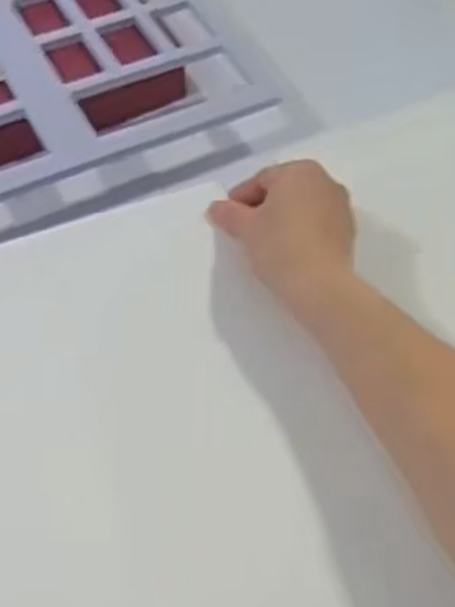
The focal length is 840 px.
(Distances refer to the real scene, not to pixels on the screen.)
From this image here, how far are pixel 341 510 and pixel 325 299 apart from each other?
0.363 ft

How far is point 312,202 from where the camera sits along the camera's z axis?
474 mm

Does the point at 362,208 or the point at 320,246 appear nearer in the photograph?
the point at 320,246

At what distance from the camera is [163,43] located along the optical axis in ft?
2.38

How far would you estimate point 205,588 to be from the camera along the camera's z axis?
52.8 cm

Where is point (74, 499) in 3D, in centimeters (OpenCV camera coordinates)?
(-9.8, 12.6, 54.3)

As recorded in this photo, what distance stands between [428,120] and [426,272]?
13.5 centimetres

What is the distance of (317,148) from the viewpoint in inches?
29.13

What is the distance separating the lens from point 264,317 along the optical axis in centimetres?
47.2

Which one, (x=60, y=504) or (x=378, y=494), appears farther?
(x=60, y=504)

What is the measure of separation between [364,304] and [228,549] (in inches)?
7.88

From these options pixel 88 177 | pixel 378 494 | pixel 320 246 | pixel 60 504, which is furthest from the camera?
pixel 88 177

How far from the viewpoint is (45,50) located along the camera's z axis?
2.301 feet

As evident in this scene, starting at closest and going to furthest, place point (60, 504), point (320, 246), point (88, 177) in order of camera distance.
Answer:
point (320, 246)
point (60, 504)
point (88, 177)

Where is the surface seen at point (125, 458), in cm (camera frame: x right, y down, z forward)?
(-6.8, 10.4, 56.5)

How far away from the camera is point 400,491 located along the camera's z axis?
1.329ft

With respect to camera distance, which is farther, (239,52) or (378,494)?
(239,52)

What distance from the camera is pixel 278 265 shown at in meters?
0.47

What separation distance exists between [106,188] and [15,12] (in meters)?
0.18

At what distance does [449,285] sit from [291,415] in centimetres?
34.3

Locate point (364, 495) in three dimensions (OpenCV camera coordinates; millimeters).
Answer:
(69, 97, 418)

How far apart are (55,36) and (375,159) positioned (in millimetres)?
294

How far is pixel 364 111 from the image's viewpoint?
2.407 ft
